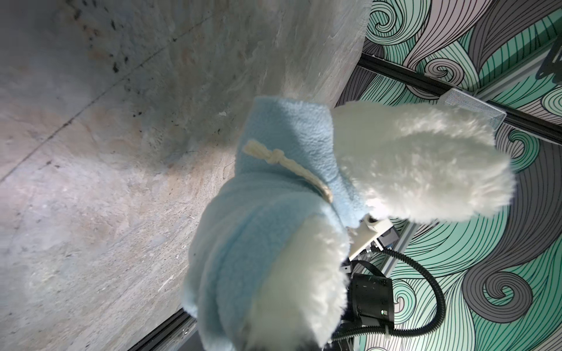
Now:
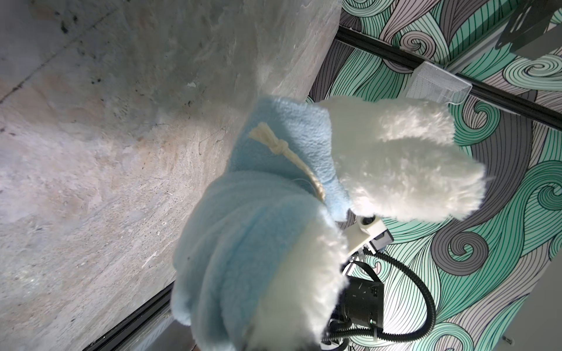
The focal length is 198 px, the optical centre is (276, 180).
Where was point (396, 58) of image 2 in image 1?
[421, 84]
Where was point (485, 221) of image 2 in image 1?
[527, 261]
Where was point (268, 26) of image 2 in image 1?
[297, 56]
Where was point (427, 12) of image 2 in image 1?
[454, 41]
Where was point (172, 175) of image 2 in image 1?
[196, 200]
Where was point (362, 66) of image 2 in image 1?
[384, 91]
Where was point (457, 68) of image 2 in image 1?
[488, 96]
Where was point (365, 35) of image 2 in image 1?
[388, 61]
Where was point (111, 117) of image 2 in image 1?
[147, 146]
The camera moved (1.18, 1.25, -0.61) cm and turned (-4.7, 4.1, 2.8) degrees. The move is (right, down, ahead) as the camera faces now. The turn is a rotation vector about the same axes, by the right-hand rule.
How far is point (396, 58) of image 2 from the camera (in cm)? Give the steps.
Match in image 1: (421, 84)
Lens distortion: small, but non-square pixels can throw off triangulation
Depth by eye ≈ 69.1 cm
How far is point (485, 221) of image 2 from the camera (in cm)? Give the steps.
Match in image 1: (527, 261)
Lens distortion: small
Without the rotation = (527, 261) rotated by (4.7, -4.1, -2.8) degrees = (490, 226)
Disparity in x = 490 − 485 = 5 px, too small to triangulate
Depth by eye ≈ 68.2 cm
